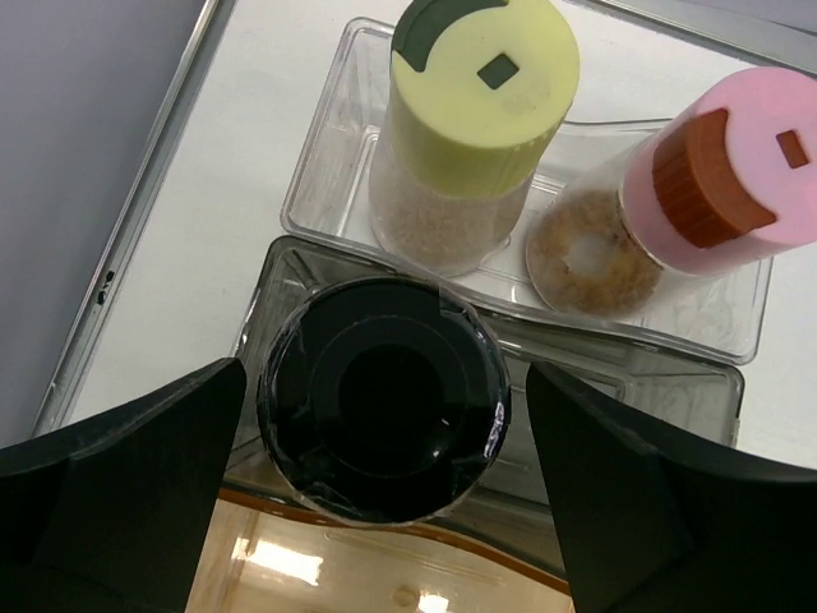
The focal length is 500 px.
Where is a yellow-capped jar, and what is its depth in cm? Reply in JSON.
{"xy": [479, 90], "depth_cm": 11.9}
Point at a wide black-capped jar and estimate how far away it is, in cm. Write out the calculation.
Position in the image: (383, 400)
Opposite edges: (257, 410), (510, 389)
Apparent span = sqrt((510 - 257)^2 + (410 - 389)^2) = 254 px
Physical span ≈ 5.6 cm
Distance = focal length * physical span / apparent span = 500 * 5.6 / 254 = 11.0 cm
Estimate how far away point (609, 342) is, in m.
0.169
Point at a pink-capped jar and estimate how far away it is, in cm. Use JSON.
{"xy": [729, 179], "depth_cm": 12.0}
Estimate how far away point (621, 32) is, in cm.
24.8
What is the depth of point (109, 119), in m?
0.233
